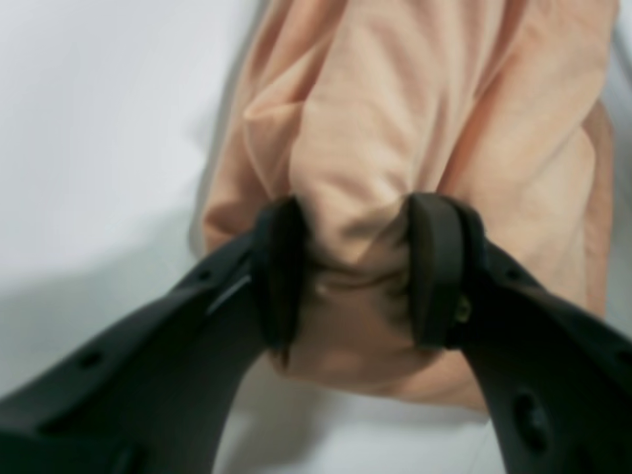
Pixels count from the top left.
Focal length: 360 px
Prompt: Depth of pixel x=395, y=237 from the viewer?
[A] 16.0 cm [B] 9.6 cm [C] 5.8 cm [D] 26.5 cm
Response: [B]

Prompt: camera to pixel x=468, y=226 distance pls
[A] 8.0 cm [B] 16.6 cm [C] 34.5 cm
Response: [A]

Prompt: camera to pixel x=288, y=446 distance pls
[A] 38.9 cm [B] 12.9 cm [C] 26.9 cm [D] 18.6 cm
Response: [B]

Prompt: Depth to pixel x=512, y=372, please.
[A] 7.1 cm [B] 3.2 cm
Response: [A]

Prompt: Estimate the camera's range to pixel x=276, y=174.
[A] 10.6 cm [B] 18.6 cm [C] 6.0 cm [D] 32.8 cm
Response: [A]

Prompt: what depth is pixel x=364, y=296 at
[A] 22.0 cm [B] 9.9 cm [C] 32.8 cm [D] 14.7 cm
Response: [B]

